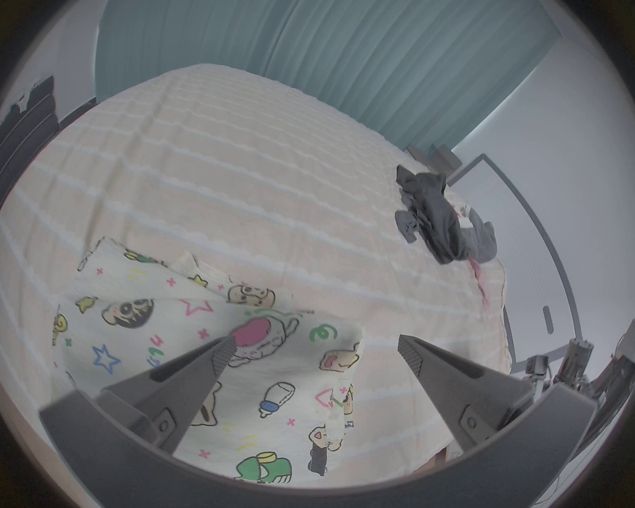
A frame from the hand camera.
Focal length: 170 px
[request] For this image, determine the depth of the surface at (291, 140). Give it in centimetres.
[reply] Somewhere near 40.2 centimetres.
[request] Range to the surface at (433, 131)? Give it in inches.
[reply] 46.4 inches from the camera.
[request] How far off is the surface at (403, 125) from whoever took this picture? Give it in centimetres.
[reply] Depth: 114.3 centimetres.
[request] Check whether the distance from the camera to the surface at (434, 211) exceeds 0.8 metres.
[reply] No.
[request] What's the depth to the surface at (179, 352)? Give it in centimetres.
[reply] I'd estimate 9.2 centimetres.
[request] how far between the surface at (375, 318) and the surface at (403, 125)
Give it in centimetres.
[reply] Looks like 159.7 centimetres.
